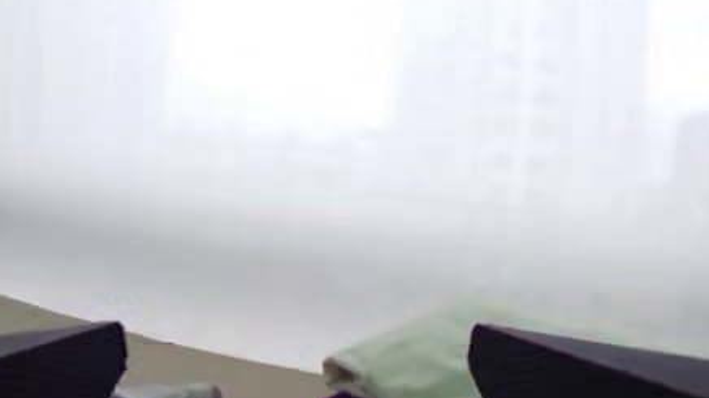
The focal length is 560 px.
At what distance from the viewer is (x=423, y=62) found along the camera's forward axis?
0.611 meters

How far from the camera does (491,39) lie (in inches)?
23.57

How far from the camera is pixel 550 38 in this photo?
0.590 m

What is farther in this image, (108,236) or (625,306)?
(108,236)

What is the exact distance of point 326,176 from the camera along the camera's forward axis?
63.4cm

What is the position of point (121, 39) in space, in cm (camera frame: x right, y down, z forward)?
(-29.7, -20.7, 65.5)

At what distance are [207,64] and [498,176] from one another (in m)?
0.365

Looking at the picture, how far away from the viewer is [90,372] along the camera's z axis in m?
0.087

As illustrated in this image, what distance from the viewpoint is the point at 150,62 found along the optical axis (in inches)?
25.64

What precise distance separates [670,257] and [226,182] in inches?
21.31

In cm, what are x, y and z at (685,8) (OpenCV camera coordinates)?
(40.6, -22.6, 56.3)

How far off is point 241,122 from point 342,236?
178 mm

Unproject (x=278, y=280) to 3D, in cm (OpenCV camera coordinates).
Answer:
(-8.8, 9.6, 65.0)

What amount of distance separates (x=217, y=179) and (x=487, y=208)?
0.315 meters

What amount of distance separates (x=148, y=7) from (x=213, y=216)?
0.282 m

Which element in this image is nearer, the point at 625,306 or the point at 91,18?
the point at 625,306

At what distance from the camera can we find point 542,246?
60.9cm

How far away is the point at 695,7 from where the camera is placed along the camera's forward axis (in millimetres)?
561

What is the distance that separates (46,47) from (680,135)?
828mm

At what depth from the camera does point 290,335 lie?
0.652 m

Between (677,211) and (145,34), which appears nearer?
(677,211)
